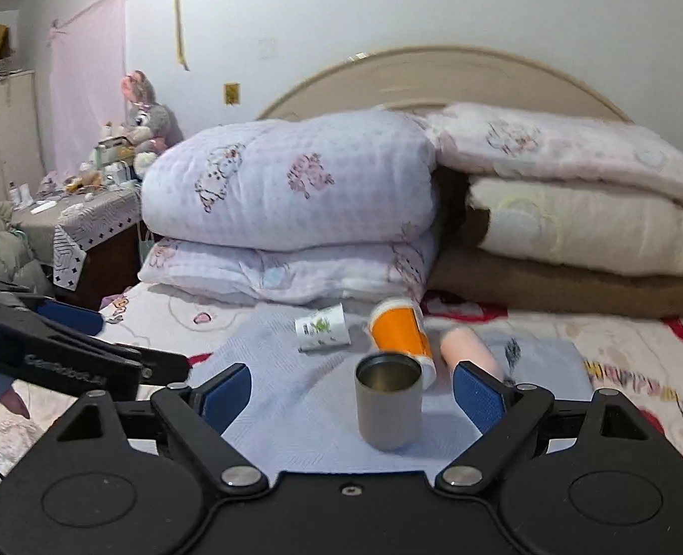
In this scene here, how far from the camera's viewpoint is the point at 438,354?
0.561 metres

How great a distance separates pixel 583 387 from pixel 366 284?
0.393 metres

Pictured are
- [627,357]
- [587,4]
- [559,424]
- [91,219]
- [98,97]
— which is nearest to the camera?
[559,424]

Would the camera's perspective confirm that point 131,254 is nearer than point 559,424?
No

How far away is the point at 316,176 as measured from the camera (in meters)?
0.599

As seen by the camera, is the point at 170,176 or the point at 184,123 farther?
the point at 184,123

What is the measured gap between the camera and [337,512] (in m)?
0.048

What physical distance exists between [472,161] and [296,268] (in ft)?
1.250

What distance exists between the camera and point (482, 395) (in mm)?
104

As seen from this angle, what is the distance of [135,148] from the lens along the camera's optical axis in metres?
1.297

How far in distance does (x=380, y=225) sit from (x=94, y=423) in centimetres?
57.5

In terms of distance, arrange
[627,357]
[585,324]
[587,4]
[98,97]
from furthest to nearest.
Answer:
[98,97] → [587,4] → [585,324] → [627,357]

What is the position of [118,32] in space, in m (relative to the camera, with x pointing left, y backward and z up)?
(1.128, -1.327, 1.232)

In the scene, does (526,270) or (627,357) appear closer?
(627,357)

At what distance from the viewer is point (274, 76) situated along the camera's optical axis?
1.179 m

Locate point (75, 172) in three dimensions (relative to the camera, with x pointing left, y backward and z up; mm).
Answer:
(1585, -1747, 630)

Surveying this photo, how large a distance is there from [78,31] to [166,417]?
2466 mm

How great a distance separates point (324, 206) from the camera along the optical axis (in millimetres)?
610

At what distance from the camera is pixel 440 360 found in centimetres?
54.8

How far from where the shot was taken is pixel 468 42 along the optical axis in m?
0.887

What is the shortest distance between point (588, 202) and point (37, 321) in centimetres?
73.1

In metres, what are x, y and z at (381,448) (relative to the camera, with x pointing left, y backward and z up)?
(-0.046, -0.406, -0.201)

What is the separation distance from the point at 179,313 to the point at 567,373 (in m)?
0.750
